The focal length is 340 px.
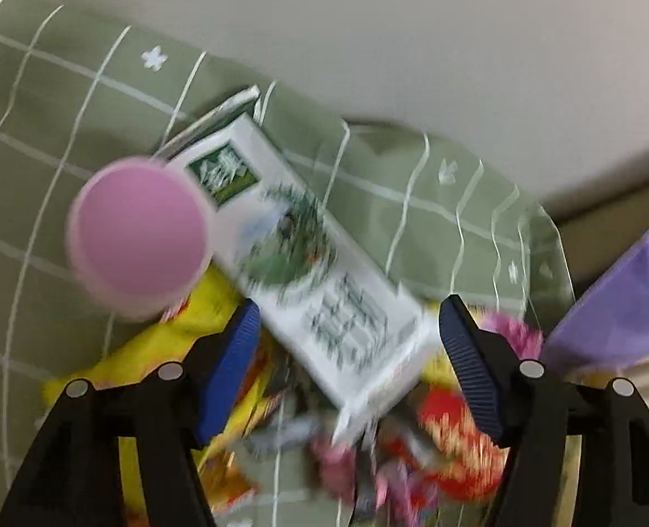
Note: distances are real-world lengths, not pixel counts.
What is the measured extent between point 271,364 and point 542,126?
0.214 m

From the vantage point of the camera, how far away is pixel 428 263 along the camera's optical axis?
19.4cm

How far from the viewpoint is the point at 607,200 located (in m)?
0.242

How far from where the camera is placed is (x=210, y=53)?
15.4 cm

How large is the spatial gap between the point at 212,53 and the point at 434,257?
0.175m

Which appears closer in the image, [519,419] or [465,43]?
[519,419]

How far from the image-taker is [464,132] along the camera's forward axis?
0.641 feet

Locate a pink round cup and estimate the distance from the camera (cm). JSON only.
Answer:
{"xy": [139, 231], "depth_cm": 9.1}

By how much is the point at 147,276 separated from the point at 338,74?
0.144 meters

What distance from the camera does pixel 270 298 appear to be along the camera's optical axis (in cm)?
12.6

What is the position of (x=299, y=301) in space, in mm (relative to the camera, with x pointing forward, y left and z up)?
(128, 9, -14)

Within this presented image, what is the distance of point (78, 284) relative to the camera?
0.123 metres

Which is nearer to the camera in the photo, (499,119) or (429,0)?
(429,0)

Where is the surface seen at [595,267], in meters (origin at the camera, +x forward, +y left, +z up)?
(0.250, -0.258, -0.013)

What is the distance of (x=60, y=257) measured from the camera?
0.119 metres

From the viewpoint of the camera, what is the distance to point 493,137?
0.642ft

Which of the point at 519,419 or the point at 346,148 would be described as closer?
the point at 519,419

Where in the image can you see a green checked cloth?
[9, 101]

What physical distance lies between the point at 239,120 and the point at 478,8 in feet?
0.421
